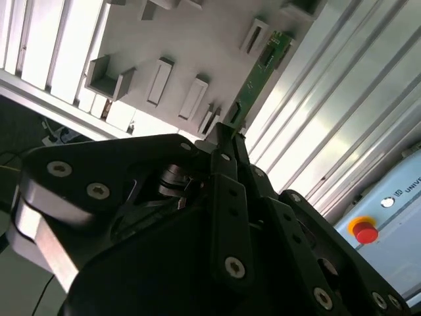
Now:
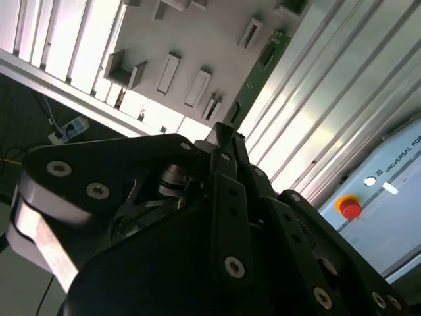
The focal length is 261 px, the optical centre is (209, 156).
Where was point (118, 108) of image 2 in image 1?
[104, 120]
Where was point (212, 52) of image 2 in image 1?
[209, 57]
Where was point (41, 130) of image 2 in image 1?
[35, 134]
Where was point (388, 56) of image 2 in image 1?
[411, 62]
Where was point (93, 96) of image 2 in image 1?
[76, 106]
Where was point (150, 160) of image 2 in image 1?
on the gripper
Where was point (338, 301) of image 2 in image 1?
on the gripper
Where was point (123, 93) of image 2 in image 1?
[110, 103]
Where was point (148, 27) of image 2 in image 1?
[136, 30]
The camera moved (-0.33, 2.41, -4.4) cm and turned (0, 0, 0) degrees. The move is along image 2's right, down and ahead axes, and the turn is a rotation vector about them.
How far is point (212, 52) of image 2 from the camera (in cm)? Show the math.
In image 1: (209, 57)
Lens distortion: small
Without the rotation = (209, 57) rotated by (0, 0, 0) degrees = (209, 57)
Disparity in y = 57 - 52 = 5 px, too small to triangulate
Depth by eye ≈ 34.9 cm
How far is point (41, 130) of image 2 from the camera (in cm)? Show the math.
In image 1: (35, 134)
Lens distortion: small
Without the rotation = (35, 134) rotated by (0, 0, 0) degrees = (35, 134)
Disparity in x = 35 - 41 = -6 px, too small to triangulate
Depth by eye ≈ 136.3 cm
